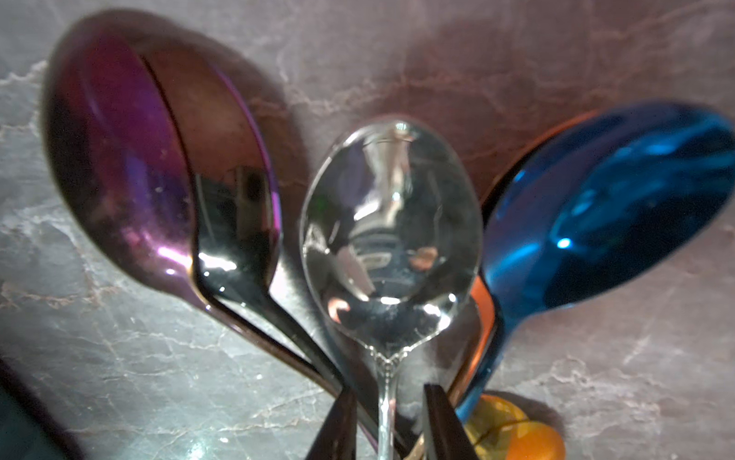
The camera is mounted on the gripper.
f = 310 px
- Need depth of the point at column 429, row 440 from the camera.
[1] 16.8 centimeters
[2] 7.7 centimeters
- 2
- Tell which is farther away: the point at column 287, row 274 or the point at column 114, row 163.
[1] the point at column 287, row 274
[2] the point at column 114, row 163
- 1
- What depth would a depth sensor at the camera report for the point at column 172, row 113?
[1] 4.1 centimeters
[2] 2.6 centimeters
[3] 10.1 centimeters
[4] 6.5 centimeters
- 4
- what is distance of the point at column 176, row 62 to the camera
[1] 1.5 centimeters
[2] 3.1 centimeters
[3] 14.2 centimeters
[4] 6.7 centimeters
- 4
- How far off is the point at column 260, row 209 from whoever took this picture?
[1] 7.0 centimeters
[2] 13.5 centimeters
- 1
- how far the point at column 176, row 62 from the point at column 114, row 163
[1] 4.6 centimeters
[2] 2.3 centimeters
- 2
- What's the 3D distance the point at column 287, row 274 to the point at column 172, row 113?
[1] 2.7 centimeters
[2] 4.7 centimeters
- 2
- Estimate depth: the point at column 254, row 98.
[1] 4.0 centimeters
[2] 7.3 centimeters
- 2
